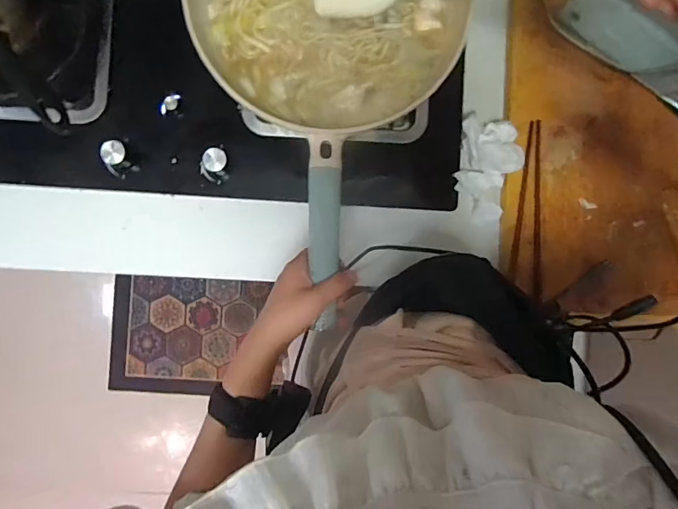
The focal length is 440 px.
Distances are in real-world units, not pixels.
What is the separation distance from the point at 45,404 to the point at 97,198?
1602mm

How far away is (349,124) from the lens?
50.7 cm

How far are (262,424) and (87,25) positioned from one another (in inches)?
22.89

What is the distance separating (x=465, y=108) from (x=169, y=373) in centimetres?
115.4

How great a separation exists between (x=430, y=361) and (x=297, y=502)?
0.709 ft

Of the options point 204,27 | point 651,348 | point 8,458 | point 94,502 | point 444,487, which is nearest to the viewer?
point 444,487

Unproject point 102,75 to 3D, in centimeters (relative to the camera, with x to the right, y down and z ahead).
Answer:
(-32.4, -24.5, 60.5)

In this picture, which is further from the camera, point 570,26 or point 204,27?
point 570,26

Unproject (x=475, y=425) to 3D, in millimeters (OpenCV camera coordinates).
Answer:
(78, 98, 253)

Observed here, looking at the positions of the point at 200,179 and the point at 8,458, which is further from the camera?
the point at 8,458

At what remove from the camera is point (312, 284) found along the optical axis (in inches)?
17.45

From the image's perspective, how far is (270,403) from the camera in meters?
0.436

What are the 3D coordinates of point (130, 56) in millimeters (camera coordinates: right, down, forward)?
(-286, -272, 606)

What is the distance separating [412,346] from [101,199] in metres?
0.466

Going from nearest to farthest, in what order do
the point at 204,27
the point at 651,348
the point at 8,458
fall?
1. the point at 204,27
2. the point at 651,348
3. the point at 8,458

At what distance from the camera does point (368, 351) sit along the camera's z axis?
43.4 cm

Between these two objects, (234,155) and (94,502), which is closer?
(234,155)

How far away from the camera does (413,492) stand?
9.50 inches

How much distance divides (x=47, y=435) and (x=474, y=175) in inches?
78.89

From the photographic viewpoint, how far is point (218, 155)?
57.4 cm

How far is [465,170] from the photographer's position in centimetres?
61.0

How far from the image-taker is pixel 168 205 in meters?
0.608

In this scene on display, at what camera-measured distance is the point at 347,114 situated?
1.662ft
